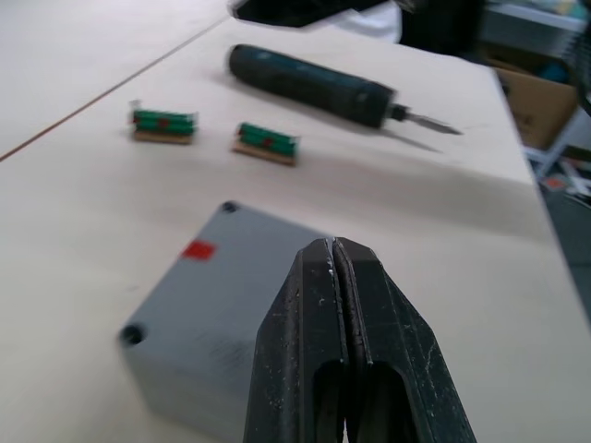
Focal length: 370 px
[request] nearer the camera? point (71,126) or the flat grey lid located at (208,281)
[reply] the flat grey lid located at (208,281)
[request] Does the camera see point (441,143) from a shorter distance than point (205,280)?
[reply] no
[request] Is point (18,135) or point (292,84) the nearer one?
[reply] point (18,135)
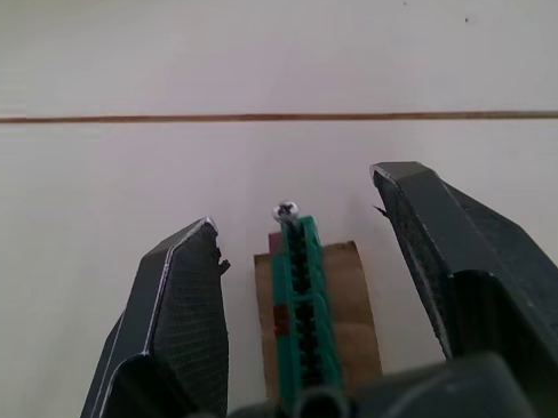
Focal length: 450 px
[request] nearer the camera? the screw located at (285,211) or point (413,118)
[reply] the screw located at (285,211)
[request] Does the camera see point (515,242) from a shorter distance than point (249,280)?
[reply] yes
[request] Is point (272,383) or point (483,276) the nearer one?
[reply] point (483,276)
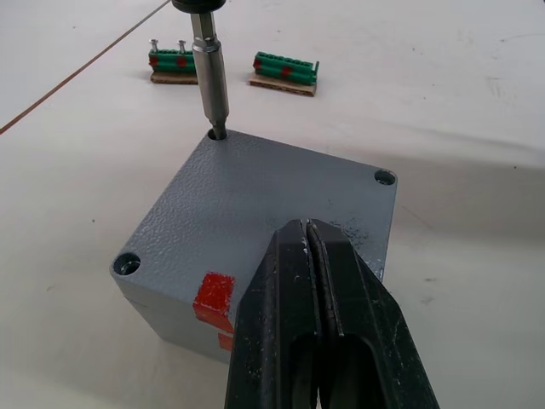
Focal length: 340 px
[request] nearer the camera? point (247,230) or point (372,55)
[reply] point (247,230)
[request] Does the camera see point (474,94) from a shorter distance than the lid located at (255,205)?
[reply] no
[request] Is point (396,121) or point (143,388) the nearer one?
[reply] point (143,388)
